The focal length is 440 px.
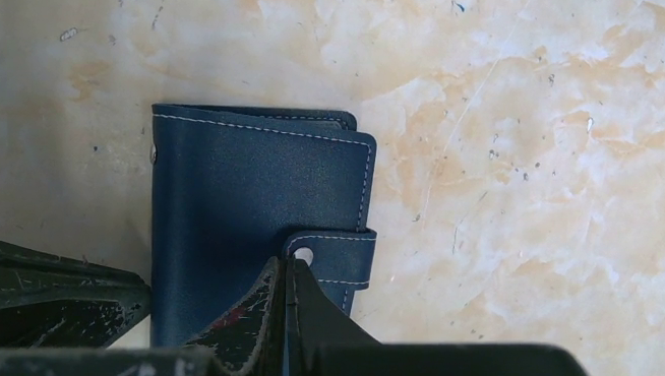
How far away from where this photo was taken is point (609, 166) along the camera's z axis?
21.6 cm

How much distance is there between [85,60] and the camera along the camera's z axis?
138mm

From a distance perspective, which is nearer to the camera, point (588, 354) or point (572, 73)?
point (572, 73)

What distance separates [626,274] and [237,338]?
226 mm

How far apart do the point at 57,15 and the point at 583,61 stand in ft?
0.68

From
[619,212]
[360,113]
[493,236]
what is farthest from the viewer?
[619,212]

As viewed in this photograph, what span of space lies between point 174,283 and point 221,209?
0.099 ft

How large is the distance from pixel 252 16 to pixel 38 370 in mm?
143

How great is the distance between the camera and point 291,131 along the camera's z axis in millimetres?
149

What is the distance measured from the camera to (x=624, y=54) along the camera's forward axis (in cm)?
20.9

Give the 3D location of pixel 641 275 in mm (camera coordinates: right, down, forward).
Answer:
(158, 45, 235)

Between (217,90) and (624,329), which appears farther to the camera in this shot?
(624,329)

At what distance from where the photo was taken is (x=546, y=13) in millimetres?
192

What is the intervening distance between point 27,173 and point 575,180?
224mm

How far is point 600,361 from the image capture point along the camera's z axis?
235 millimetres

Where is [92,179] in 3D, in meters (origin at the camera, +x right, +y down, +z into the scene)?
(-0.082, -0.003, 0.144)

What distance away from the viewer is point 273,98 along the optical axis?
0.525 ft

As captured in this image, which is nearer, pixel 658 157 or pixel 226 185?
pixel 226 185

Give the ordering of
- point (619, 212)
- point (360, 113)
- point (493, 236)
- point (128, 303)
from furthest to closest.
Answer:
1. point (619, 212)
2. point (493, 236)
3. point (360, 113)
4. point (128, 303)

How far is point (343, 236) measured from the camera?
0.518 ft

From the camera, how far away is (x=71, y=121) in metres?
0.14

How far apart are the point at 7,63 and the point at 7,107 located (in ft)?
0.04

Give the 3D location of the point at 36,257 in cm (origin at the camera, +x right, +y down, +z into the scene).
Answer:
(-8.2, 1.9, 11.4)
